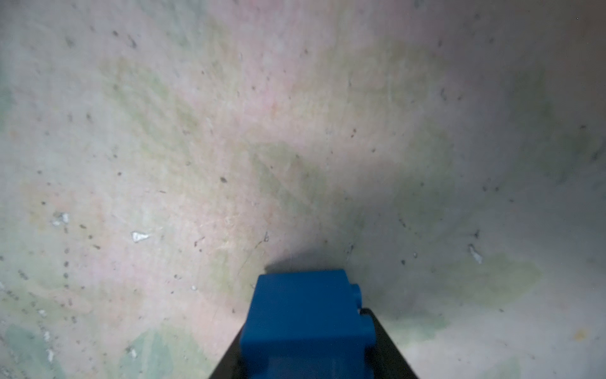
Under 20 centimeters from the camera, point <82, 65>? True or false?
True.
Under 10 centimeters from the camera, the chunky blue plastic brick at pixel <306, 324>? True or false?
True.
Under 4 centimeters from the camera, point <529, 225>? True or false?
False.
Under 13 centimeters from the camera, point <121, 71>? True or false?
True.
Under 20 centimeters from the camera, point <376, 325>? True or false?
True.
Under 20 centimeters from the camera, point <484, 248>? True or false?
True.
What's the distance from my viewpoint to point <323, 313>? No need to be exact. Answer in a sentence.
The z-distance from the camera to point <323, 313> is 7 centimeters.
